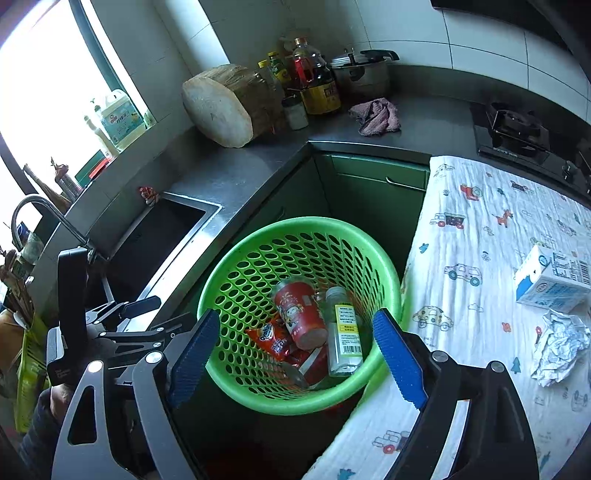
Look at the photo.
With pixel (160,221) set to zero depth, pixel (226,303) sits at -32.8 centimeters.
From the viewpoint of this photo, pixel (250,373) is 28.9 centimeters away.
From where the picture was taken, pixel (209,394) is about 51.1 centimeters away.
